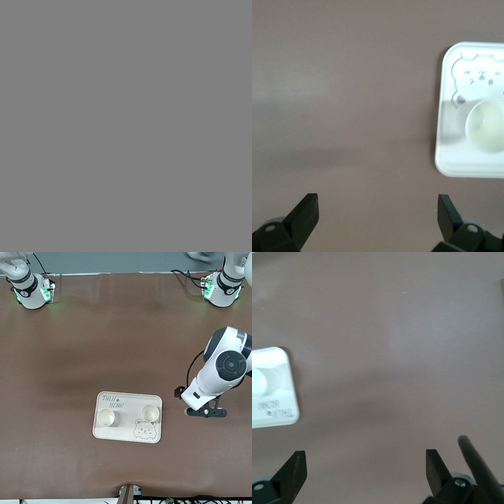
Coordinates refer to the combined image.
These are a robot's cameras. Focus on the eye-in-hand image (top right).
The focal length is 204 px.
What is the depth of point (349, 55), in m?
0.330
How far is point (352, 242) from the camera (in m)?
0.394
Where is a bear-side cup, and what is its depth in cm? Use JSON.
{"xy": [494, 126], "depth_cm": 34.9}
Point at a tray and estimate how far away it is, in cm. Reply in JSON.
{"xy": [457, 163], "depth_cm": 36.0}
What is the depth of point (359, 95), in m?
0.342
